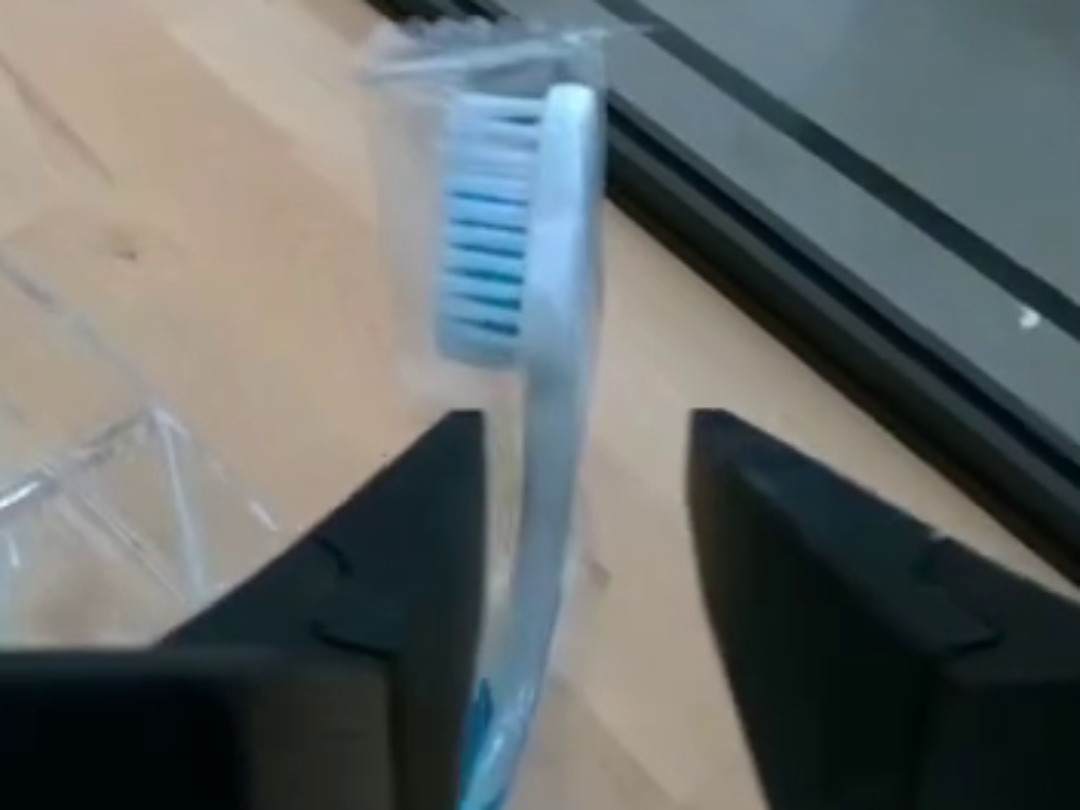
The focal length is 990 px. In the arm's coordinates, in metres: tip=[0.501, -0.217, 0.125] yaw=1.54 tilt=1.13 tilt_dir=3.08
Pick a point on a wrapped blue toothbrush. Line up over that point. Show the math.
Wrapped blue toothbrush: pixel (523, 305)
Spot straight below the gripper: (584, 445)
Offset right in the picture: about -0.009 m
Offset up in the picture: about 0.003 m
Picture right, in the arm's axes = (cos(yaw), sin(yaw)) = (cos(1.54), sin(1.54)) = (0.031, 1.000)
Picture up, in the arm's axes = (-sin(yaw), cos(yaw)) = (-1.000, 0.031)
Move = offset right * picture right + offset up * picture up = -0.009 * (0.031, 1.000) + 0.003 * (-1.000, 0.031) = (-0.003, -0.009) m
Goal = tip + move = (0.501, -0.217) + (-0.003, -0.009) = (0.498, -0.226) m
Distance to move = sqrt((-0.003)^2 + (-0.009)^2) = 0.009 m
Lined up before the move (within 0.02 m)? 0.009 < 0.02, so yes
